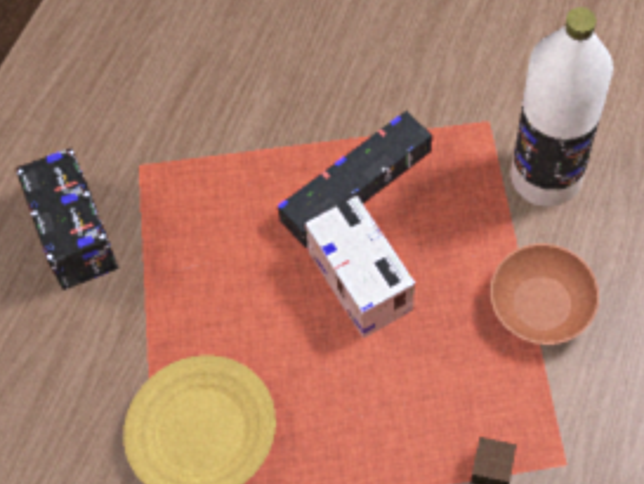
What is the depth value of the bottle near [560, 112]? A rough figure will do. Use a full sentence.

The depth of the bottle near [560, 112] is 4 ft.

distance from camera to the plate near [199, 428]? A rough figure will do. Use a full sentence.

The camera depth at the plate near [199, 428] is 4 ft.

what depth is the bowl near [543, 293] at
A rough figure will do. Use a full sentence.

In this image, the depth of the bowl near [543, 293] is roughly 4 ft.

From where this photo was taken, how far away is the box near [359, 267]? A rough figure will do. Use a full sentence.

The image puts the box near [359, 267] at a depth of 4 ft.

